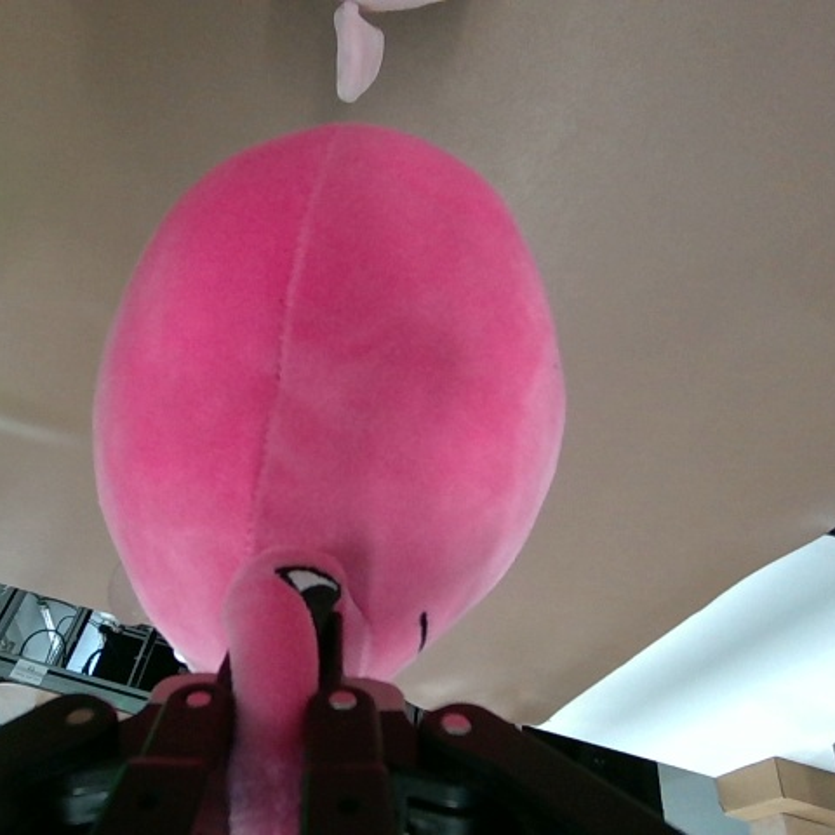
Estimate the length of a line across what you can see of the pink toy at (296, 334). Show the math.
Physical size ~ 15.1 cm
Edge pixels: (226, 163), (423, 644)
Apparent size = sqrt((423 - 226)**2 + (644 - 163)**2) = 520 px
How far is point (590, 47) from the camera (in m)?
0.412
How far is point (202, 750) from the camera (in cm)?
9.9
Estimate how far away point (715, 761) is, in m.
1.193
